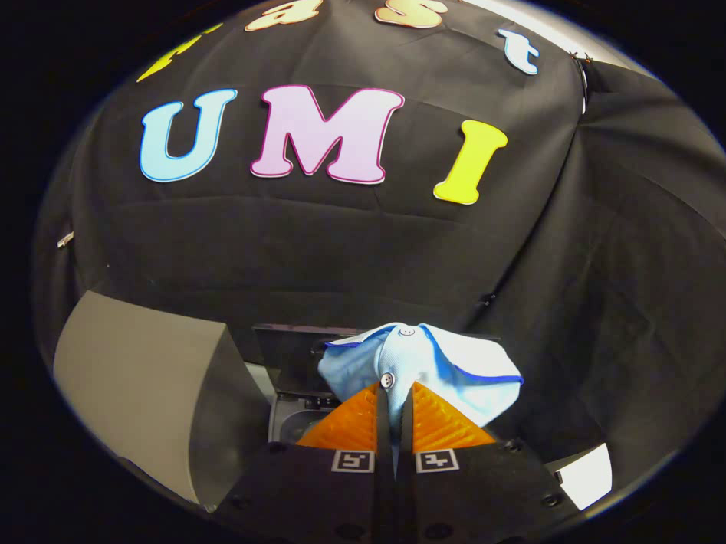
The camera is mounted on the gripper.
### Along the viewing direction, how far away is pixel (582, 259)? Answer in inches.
21.7 inches

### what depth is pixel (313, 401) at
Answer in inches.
16.2 inches

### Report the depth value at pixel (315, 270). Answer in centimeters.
77.1 centimeters

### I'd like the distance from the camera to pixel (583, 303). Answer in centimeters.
54.0 centimeters

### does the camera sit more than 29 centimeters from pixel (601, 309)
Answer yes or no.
Yes

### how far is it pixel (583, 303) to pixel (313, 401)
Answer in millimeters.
796 millimeters

